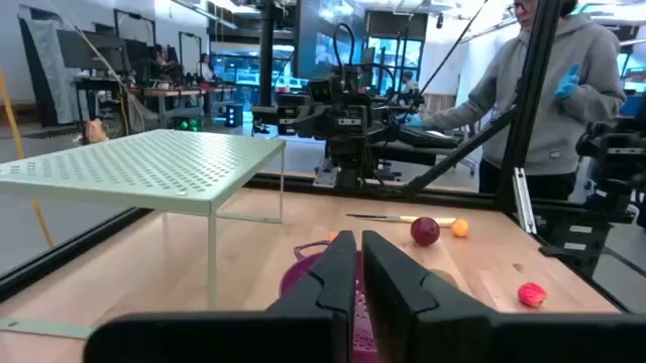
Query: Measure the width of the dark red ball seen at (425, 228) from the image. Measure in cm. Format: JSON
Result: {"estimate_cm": 4.6}
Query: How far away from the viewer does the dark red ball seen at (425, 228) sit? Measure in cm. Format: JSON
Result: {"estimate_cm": 54.4}
